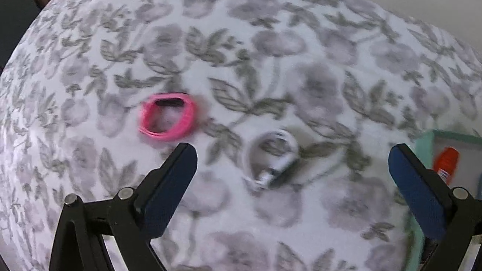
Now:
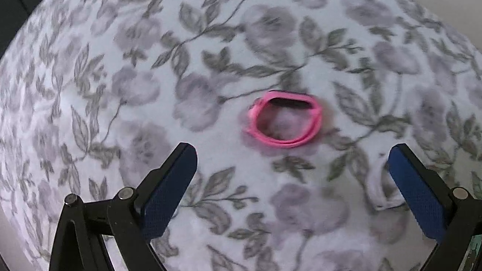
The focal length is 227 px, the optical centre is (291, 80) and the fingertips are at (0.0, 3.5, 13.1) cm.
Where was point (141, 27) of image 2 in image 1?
[76, 65]
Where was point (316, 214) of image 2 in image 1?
[200, 196]
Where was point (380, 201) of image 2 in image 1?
[251, 181]
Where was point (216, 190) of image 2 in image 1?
[125, 180]
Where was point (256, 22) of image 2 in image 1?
[152, 42]
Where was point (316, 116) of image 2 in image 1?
[187, 109]
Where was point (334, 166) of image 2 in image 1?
[210, 151]
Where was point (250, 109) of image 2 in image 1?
[140, 113]
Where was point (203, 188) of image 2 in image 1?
[117, 180]
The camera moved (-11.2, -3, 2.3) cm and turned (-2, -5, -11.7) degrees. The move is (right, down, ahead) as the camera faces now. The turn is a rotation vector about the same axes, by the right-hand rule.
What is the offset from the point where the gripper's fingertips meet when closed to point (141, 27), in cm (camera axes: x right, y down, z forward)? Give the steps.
Same point in image 1: (76, 65)
Lens distortion: too large to triangulate
Depth ~ 23.5 cm
Right of the camera ~ -18.9 cm
Down from the camera ~ -6.7 cm
From the fingertips = (right, down, depth) - fingertips = (-18.9, -6.7, 23.5) - (0.0, 3.5, 13.1) = (-18.9, -10.2, 10.4) cm
Between the fingers? no
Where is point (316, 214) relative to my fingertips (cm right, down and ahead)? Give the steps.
Same point in image 1: (200, 196)
Lens distortion: too large to triangulate
Depth ~ 17.0 cm
Right of the camera ~ 2.2 cm
Down from the camera ~ 11.4 cm
From the fingertips = (right, down, depth) - fingertips = (2.2, 11.4, 17.0) - (0.0, 3.5, 13.1) = (2.2, 7.9, 3.9) cm
Between the fingers? no
